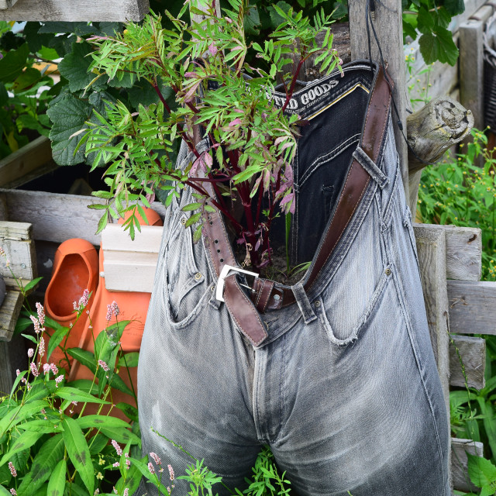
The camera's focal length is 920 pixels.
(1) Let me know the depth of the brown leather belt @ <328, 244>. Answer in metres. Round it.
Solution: 1.4 meters
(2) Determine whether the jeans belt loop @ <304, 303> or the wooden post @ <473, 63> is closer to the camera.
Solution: The jeans belt loop
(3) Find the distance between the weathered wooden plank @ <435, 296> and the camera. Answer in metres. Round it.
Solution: 1.6 meters
